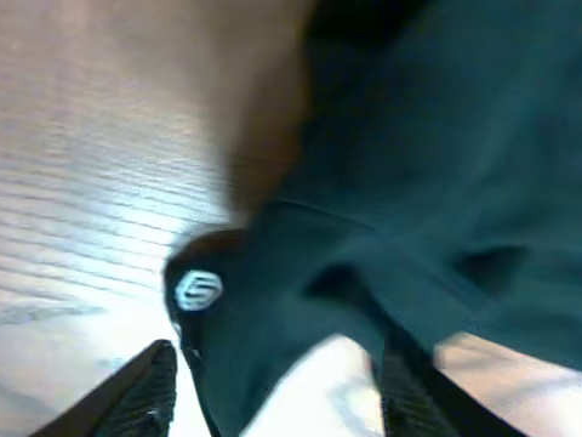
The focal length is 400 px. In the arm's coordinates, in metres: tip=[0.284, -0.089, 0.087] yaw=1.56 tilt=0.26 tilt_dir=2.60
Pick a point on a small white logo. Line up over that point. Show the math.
Small white logo: pixel (198, 289)
Spot straight below the gripper: (242, 246)
Error right in the image ≈ -0.021 m
Error up in the image ≈ -0.020 m
Image right, in the arm's axes = (cos(yaw), sin(yaw)) = (cos(1.56), sin(1.56)) = (0.011, 1.000)
Image up, in the arm's axes = (-sin(yaw), cos(yaw)) = (-1.000, 0.011)
Move = error right * image right + error up * image up = -0.021 * (0.011, 1.000) + (-0.020) * (-1.000, 0.011) = (0.020, -0.021) m
Target = tip + move = (0.284, -0.089) + (0.020, -0.021) = (0.304, -0.110) m
Length of the move = sqrt(0.020^2 + (-0.021)^2) = 0.029 m
Lined up to begin with (within 0.02 m)? 0.029 >= 0.02, so no
